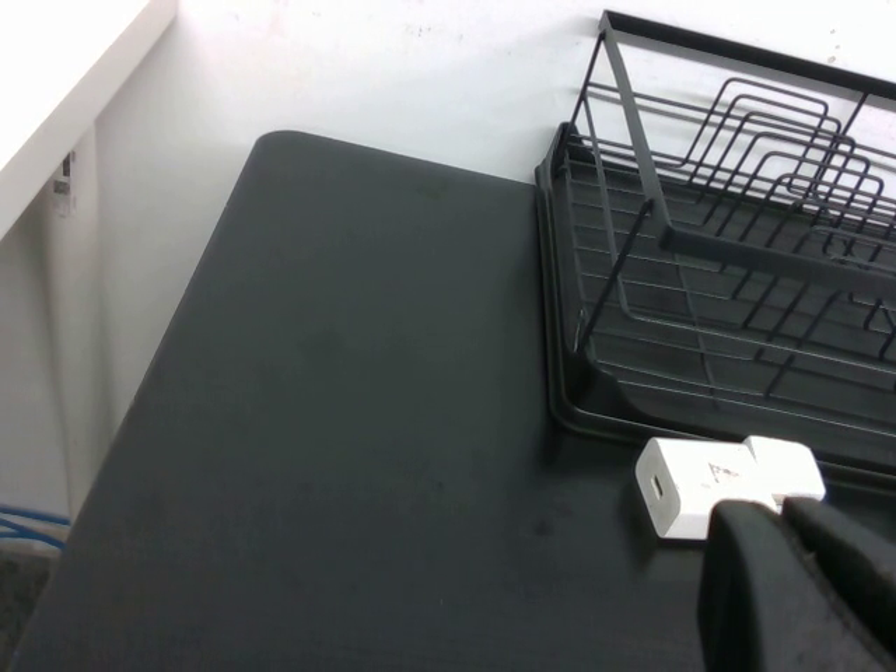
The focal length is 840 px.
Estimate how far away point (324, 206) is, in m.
0.623
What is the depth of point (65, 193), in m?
0.748
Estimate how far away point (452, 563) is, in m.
0.396
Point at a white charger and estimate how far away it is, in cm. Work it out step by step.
Location: (700, 483)
Opposite edges: (639, 491), (824, 485)
Apparent size = √((824 − 639)² + (491 − 485)²) = 185 px
Physical size ≈ 9.7 cm
Depth = focal length × physical size / apparent size = 840 × 9.7 / 185 = 44.0 cm
